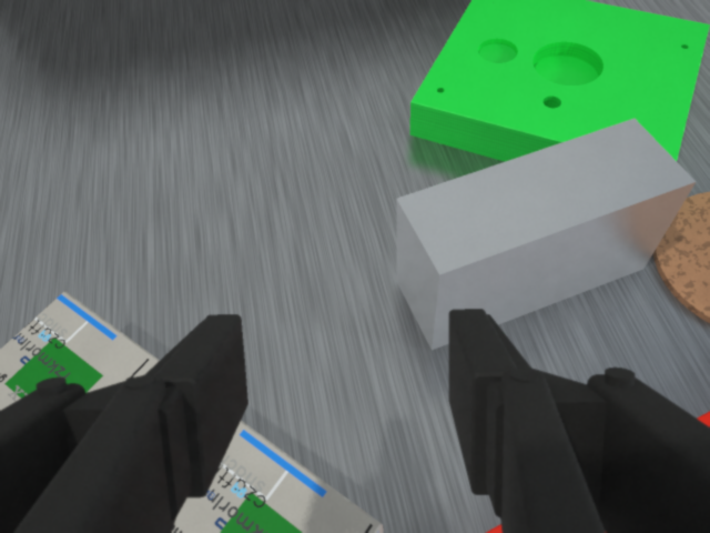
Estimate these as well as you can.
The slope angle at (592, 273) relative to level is 90 degrees.
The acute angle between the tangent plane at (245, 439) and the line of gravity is 90 degrees.
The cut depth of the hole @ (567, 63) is 10 millimeters.
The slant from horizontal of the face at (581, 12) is 0 degrees.
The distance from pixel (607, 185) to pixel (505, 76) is 132 millimeters.
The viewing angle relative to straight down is 34 degrees.
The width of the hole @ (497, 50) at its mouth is 24 millimeters.
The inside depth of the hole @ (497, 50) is 4 millimeters.
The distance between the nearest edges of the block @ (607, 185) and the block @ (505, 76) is 16 millimeters.
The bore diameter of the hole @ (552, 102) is 10 millimeters.
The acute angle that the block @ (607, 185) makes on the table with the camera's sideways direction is 21 degrees.
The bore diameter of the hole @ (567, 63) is 42 millimeters.
